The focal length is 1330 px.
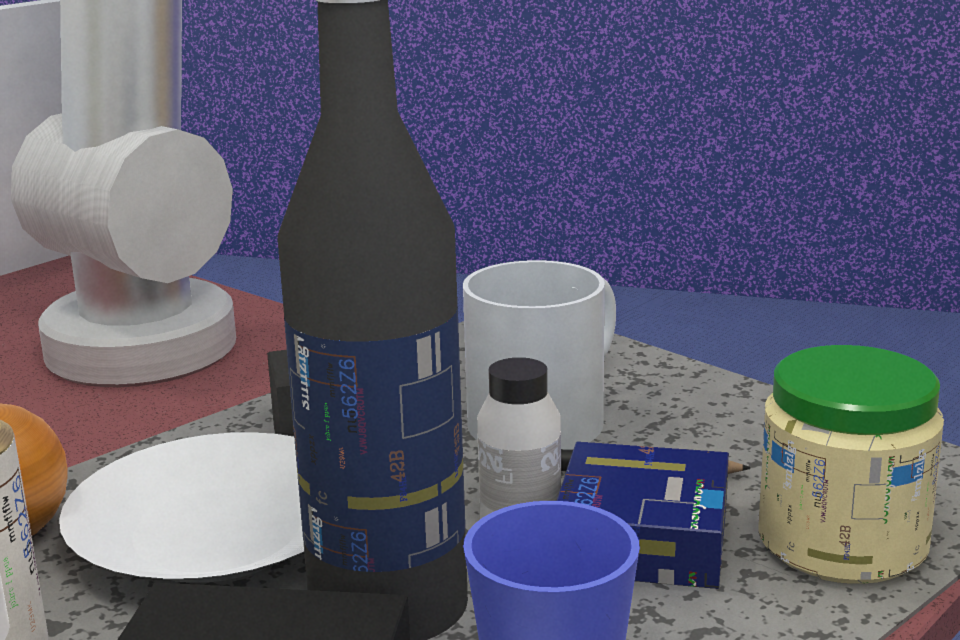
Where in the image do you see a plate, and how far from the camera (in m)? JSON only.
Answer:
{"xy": [191, 509], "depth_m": 0.720}

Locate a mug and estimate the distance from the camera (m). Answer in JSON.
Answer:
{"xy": [542, 336], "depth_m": 0.752}

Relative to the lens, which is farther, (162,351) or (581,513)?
(162,351)

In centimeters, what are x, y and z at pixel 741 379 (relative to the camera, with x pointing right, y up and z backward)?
(17.1, -3.9, -87.1)

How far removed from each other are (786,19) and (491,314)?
2.22 meters

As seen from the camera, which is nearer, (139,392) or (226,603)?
(226,603)

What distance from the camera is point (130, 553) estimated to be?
67.5cm

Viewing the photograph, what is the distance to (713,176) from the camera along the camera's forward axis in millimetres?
2959

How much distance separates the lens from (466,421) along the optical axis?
32.40 inches

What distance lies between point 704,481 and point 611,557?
0.517ft

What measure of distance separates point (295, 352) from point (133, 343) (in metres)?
0.35

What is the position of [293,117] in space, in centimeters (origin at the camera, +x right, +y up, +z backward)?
(-45.1, 49.0, -322.0)

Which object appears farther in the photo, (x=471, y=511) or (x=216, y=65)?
(x=216, y=65)

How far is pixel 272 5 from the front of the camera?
3133 millimetres

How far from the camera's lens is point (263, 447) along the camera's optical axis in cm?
75.7

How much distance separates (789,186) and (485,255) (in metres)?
0.73

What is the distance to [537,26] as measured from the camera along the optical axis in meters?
2.96

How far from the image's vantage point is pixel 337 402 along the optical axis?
1.843 ft

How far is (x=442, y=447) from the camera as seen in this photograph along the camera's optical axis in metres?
0.58
